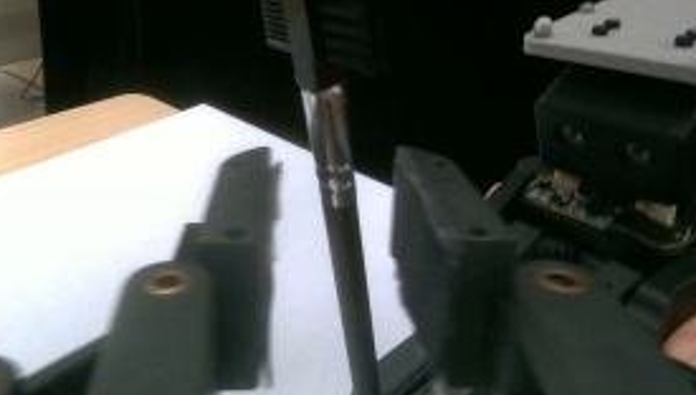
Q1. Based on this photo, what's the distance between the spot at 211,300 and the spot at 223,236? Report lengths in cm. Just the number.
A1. 1.0

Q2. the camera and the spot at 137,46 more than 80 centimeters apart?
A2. Yes.

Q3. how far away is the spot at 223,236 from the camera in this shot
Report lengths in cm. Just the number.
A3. 7.7

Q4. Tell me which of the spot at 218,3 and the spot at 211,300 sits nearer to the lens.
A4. spot at 211,300

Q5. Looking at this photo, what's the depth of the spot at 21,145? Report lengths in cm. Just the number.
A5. 46.5

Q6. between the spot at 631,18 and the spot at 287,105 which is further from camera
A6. spot at 287,105

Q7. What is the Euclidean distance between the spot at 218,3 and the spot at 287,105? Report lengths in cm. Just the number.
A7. 27.4

